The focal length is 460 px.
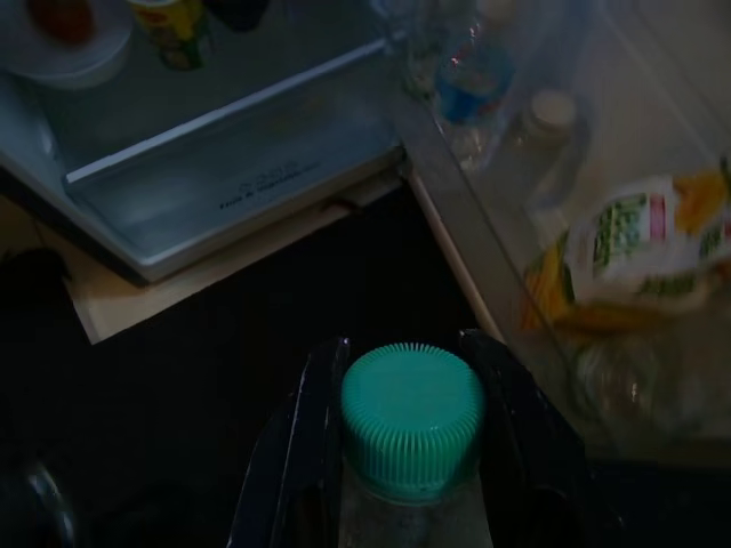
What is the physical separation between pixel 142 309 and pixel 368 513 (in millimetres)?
695

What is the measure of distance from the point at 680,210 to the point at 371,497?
0.29 metres

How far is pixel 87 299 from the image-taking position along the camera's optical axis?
71.3 cm

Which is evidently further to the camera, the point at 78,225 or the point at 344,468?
the point at 78,225

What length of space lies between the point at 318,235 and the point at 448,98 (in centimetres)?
41.8

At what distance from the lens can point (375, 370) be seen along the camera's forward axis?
94mm

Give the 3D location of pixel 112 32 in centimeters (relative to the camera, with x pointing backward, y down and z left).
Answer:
(-50.9, -25.8, 28.0)

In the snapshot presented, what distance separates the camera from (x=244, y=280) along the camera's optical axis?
29.08 inches

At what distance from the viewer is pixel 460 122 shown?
404 millimetres

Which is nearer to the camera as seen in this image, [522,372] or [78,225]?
[522,372]

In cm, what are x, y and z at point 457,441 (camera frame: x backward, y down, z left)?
(-8.0, 3.1, -1.6)

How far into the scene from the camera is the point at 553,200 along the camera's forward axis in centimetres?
39.4

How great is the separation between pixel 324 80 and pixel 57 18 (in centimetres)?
29.9

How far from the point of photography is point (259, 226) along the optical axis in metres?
0.74

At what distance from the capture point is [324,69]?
0.54 metres

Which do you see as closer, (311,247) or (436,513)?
(436,513)

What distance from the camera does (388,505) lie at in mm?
99

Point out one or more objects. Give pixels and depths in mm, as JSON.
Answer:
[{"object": "green-capped bottle", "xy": [411, 426], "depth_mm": 80}]
